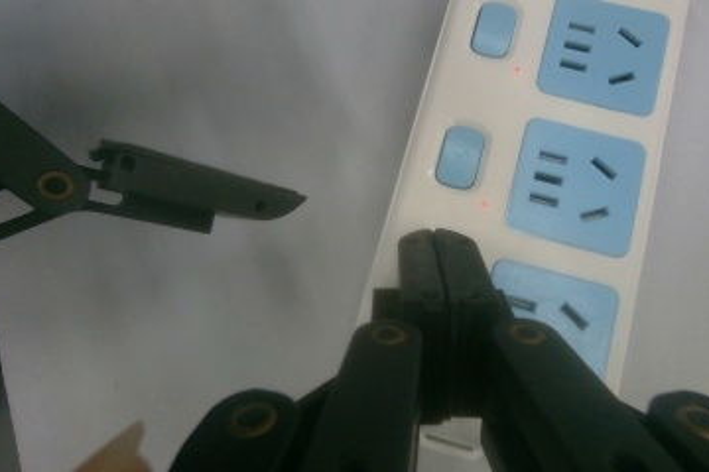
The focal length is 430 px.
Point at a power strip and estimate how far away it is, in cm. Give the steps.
Pixel: (530, 166)
Edge pixels: (409, 146), (652, 195)
Span in pixels = √((652 − 409)² + (195 − 146)²) = 248 px
Actual span ≈ 6.9 cm
Depth = focal length × actual span ÷ span in pixels = 430 × 6.9 ÷ 248 = 12.0 cm
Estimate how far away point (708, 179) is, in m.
0.147
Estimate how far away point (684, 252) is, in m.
0.143
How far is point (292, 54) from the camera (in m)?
0.159
